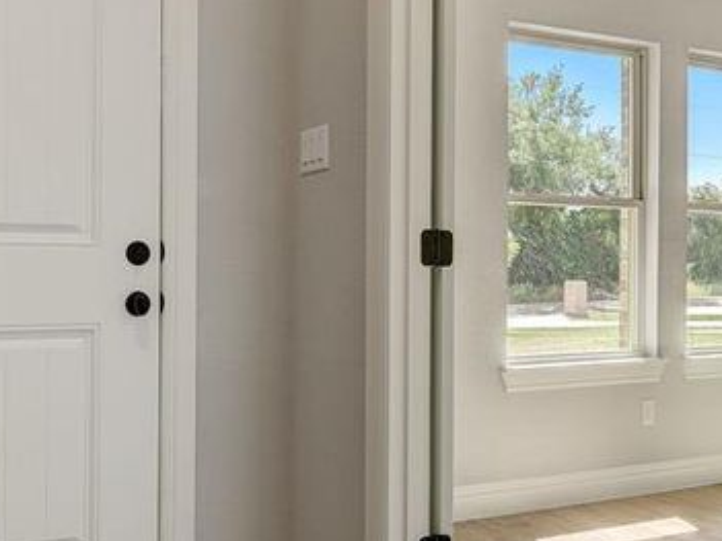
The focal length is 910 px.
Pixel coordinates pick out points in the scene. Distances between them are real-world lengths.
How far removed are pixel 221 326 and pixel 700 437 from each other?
292 cm

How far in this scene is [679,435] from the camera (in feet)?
14.4

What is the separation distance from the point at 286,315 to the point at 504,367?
5.31 feet

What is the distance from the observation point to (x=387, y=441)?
207 centimetres

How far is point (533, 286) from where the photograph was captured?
4.10 metres

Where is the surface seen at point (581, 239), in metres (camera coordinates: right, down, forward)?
(0.99, -0.14, 4.24)

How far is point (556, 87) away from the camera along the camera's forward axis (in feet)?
13.6

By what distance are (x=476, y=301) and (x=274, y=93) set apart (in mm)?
1640

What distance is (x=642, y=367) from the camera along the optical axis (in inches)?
168

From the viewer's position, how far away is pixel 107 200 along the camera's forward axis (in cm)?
226

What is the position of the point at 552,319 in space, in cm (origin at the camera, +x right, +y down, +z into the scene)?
(85, 22, 416)

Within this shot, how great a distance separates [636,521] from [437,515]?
198 cm

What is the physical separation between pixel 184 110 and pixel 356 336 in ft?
2.43

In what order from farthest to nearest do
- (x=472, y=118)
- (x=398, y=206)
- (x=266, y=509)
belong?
(x=472, y=118)
(x=266, y=509)
(x=398, y=206)

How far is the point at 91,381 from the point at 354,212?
0.78 m

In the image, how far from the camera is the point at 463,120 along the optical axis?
3.80 metres

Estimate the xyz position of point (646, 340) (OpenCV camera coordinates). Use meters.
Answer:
(1.33, 0.33, 4.38)

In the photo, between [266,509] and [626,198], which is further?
[626,198]

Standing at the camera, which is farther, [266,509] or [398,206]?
[266,509]

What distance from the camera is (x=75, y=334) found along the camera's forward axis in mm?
2230

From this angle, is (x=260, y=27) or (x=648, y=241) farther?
(x=648, y=241)

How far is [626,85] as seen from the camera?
14.3ft

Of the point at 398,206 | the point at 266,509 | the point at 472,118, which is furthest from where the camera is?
the point at 472,118
